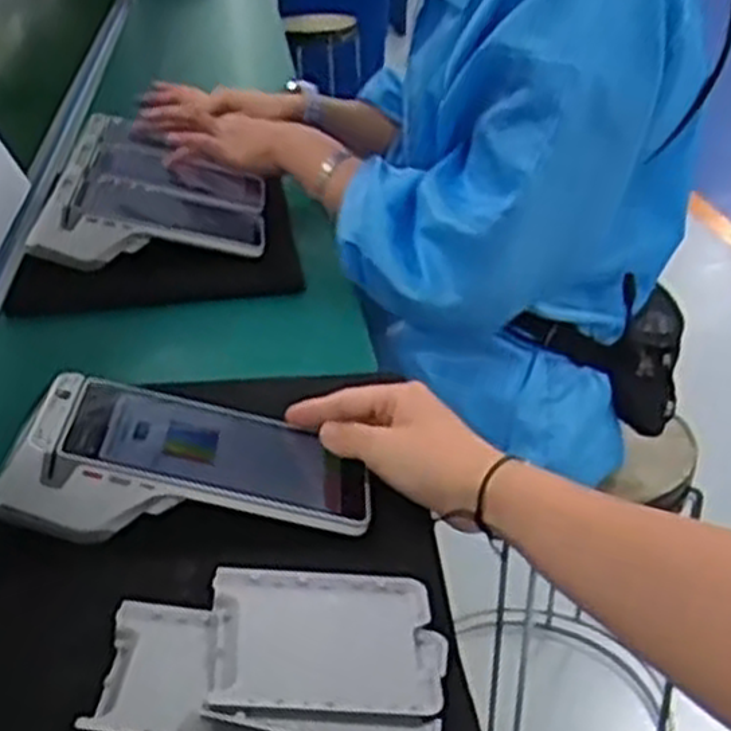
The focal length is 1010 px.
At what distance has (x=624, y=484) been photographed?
1.09 m

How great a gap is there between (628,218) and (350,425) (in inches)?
16.14

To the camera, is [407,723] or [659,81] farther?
[659,81]

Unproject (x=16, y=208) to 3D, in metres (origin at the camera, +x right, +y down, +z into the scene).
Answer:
(-0.353, -0.159, 1.000)

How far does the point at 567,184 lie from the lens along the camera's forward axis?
782 millimetres

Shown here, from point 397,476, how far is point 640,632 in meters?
0.15

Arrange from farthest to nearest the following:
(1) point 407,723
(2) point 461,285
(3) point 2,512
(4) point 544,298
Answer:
(4) point 544,298
(2) point 461,285
(3) point 2,512
(1) point 407,723

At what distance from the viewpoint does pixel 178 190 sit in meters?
0.95

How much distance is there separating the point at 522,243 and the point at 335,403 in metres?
0.29

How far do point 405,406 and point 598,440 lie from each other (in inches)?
17.29

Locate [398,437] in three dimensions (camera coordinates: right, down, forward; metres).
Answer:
(0.017, 0.038, 0.541)

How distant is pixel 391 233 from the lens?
0.80 metres

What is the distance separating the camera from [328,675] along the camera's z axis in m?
0.44

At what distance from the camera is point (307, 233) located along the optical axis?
0.97m

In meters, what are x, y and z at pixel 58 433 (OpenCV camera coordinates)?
(-0.160, 0.035, 0.518)

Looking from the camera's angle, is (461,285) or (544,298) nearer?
(461,285)

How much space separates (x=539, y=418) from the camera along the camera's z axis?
918 mm

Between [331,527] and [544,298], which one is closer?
[331,527]

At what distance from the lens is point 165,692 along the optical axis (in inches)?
17.30

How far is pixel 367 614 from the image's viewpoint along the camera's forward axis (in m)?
0.48

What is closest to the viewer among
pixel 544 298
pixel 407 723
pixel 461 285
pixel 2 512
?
pixel 407 723

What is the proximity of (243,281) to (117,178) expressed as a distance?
163mm

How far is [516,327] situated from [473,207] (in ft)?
0.58
